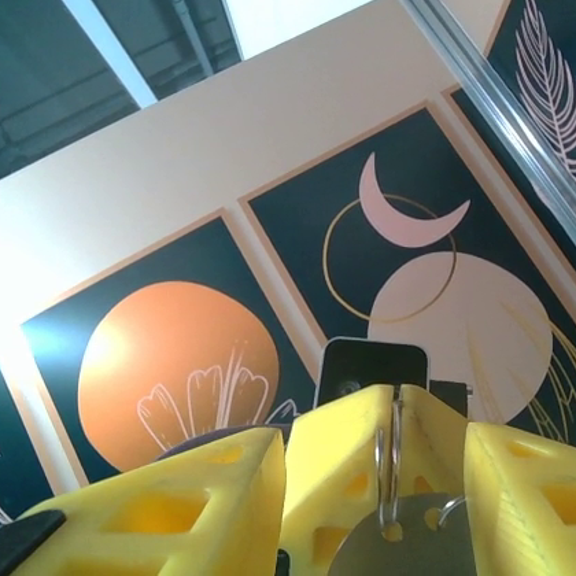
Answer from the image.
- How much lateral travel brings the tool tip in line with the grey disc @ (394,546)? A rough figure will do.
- right: 4 millimetres
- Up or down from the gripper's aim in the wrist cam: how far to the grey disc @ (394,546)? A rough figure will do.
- down: 21 millimetres
